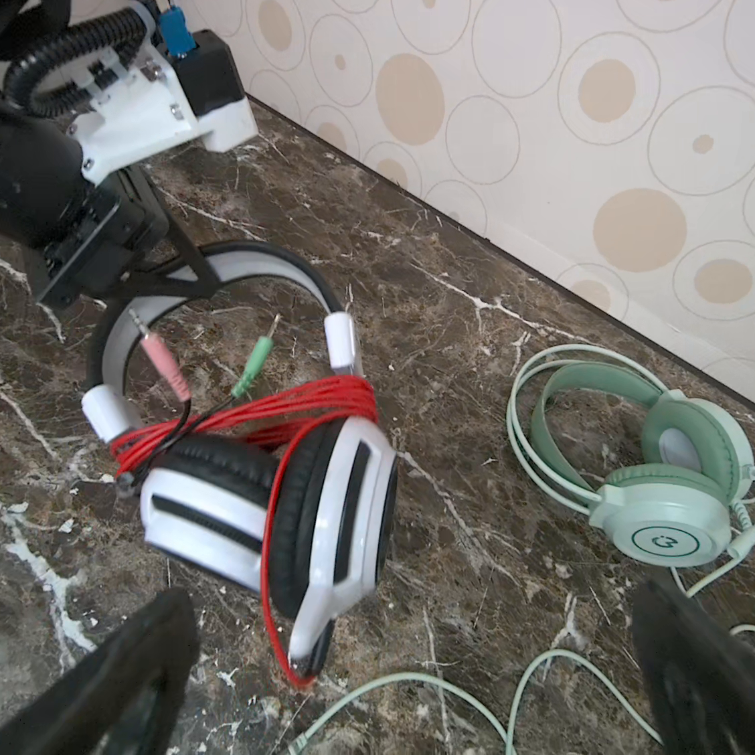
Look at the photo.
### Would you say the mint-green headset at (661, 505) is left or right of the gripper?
right

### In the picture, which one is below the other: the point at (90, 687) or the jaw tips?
The point at (90, 687).

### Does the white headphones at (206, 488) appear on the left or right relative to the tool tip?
left

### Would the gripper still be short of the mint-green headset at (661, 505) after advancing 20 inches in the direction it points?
Nope.

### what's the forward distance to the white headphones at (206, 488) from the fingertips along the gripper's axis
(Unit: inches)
3.3

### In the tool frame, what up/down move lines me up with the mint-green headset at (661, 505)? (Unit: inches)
7.1 down

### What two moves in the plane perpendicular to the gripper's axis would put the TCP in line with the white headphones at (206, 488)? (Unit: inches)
3.4 left; 1.9 down

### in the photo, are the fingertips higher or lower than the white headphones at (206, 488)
Lower.

